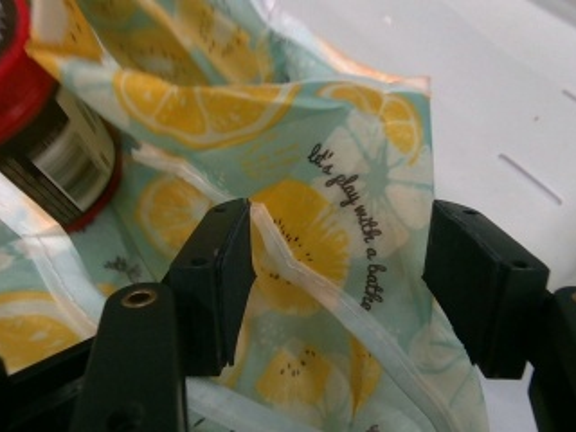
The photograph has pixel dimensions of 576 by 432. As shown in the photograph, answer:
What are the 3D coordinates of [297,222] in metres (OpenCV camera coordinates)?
(0.003, 0.002, 0.125)

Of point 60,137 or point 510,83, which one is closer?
point 60,137

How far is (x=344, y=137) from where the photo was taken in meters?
0.126

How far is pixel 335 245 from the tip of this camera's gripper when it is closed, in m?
0.017

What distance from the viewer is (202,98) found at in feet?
0.368

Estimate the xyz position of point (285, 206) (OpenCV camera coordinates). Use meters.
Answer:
(-0.001, -0.003, 0.133)

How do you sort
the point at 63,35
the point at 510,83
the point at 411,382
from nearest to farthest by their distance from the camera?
1. the point at 411,382
2. the point at 63,35
3. the point at 510,83

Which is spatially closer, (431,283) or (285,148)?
(431,283)

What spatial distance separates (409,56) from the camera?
21.0cm

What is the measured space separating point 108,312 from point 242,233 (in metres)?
0.034

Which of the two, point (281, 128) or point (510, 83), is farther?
point (510, 83)

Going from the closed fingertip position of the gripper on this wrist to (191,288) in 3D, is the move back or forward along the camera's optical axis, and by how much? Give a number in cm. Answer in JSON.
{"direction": "back", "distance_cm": 4.1}

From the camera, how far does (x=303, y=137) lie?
13.0 centimetres

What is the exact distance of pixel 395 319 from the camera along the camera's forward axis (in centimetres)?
10.7

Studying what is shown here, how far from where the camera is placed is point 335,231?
131 mm

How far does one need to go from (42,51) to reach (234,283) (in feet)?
0.284

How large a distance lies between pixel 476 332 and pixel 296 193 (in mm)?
74

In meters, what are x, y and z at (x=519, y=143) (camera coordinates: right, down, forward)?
(0.114, -0.036, 0.187)

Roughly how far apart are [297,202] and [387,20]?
0.150m

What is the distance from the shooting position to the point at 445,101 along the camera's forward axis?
19.7 centimetres

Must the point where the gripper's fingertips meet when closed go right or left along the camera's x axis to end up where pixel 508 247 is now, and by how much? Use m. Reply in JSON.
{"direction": "right", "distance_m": 0.030}

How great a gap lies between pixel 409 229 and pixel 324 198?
0.108 feet

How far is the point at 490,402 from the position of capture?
139 millimetres

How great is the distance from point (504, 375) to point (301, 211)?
0.073m

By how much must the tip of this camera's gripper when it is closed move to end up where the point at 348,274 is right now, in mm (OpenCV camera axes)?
(4, 11, 4)

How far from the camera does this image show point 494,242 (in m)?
0.077

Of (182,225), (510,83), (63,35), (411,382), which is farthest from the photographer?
(510,83)
